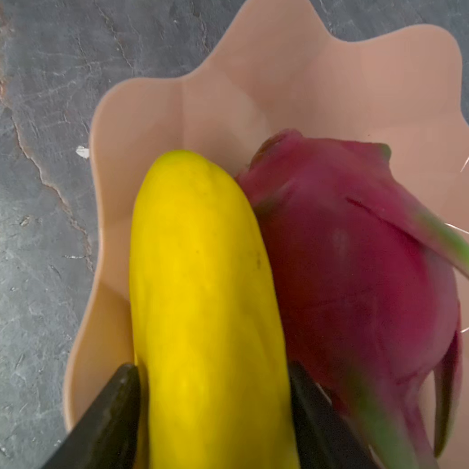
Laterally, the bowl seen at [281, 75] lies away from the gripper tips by 41 mm to the right.
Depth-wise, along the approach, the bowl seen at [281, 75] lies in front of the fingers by 115 mm.
